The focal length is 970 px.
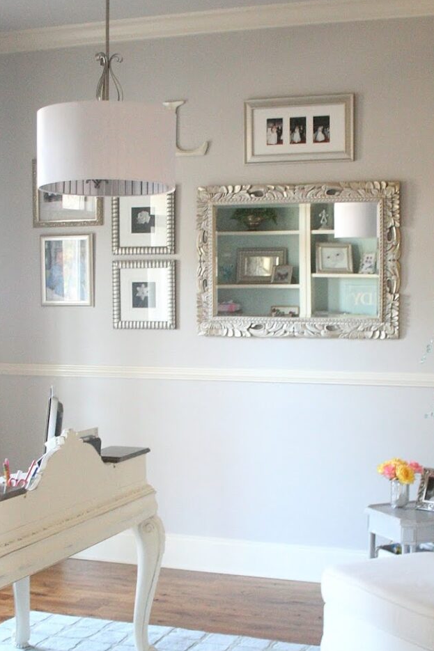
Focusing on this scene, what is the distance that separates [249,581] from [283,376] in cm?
108

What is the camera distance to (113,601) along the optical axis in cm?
461

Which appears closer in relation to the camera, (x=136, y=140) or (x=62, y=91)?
(x=136, y=140)

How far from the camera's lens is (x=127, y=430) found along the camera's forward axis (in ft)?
17.4

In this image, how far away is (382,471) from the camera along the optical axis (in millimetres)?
4354

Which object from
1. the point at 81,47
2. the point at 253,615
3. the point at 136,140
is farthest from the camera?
the point at 81,47

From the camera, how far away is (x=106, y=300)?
5.34m

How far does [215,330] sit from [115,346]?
614mm

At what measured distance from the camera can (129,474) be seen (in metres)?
3.66

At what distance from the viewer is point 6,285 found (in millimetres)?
5568

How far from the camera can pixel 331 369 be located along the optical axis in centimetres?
489

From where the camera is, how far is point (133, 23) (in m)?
5.18

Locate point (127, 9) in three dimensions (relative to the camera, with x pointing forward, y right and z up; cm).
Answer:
(499, -45, 159)

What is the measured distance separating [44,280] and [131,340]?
62 centimetres

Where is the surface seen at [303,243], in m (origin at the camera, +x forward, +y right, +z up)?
(4.89, 0.43, 0.41)

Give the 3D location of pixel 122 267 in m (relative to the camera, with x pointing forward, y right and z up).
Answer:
(5.28, -0.51, 0.32)

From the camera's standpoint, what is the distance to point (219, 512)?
5131 mm

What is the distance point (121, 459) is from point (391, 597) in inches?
43.3

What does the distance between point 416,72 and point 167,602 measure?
2.84 m

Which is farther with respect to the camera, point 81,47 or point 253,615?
point 81,47

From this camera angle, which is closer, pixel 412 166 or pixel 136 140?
pixel 136 140

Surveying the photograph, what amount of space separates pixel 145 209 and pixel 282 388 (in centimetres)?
121

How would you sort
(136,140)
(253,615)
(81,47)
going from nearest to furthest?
1. (136,140)
2. (253,615)
3. (81,47)
